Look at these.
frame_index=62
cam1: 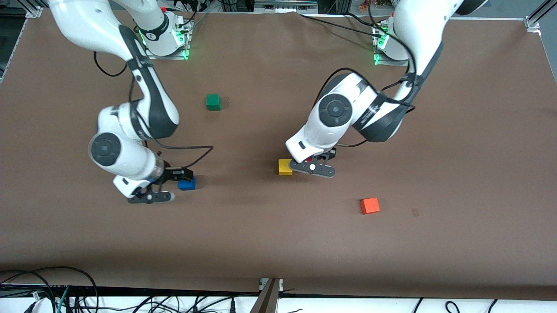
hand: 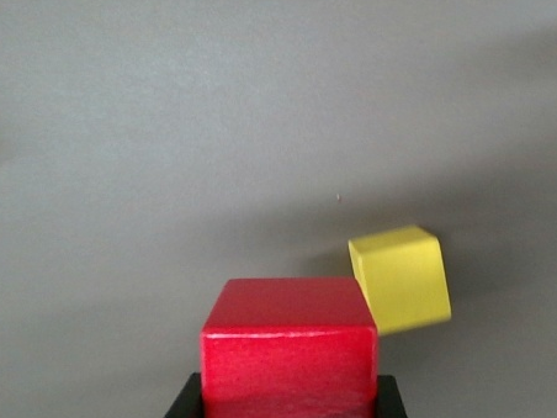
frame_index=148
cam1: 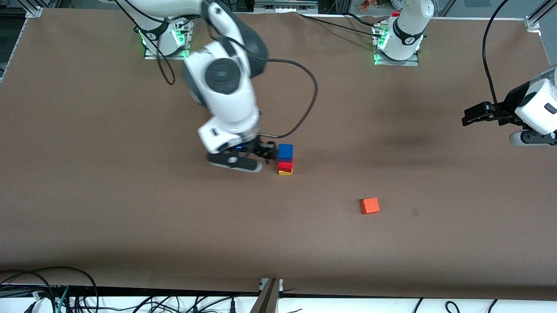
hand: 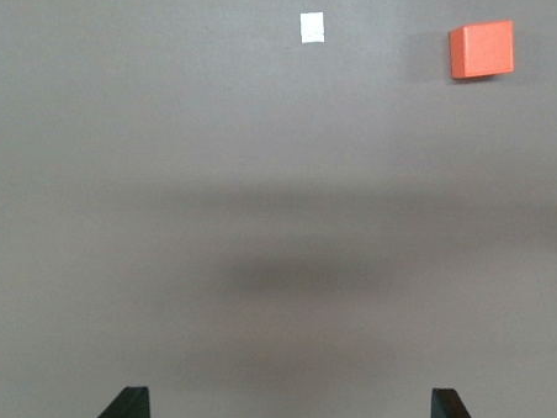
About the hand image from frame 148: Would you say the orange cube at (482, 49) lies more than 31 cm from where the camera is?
yes
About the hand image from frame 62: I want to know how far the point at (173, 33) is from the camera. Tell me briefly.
Close to 30.3 cm.
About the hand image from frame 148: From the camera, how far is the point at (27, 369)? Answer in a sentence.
The camera is 62.8 cm from the point at (27, 369).
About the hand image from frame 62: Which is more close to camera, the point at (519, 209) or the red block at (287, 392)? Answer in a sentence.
The closer one is the red block at (287, 392).
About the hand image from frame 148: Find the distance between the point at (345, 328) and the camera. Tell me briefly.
Estimated at 58.8 cm.
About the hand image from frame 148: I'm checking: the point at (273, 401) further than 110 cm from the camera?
no
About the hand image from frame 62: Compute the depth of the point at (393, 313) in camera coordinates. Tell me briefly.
28.0 cm or so.
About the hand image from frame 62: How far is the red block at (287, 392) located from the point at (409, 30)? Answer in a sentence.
They're about 24.7 cm apart.
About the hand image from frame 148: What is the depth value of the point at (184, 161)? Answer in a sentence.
I'd say 55.0 cm.
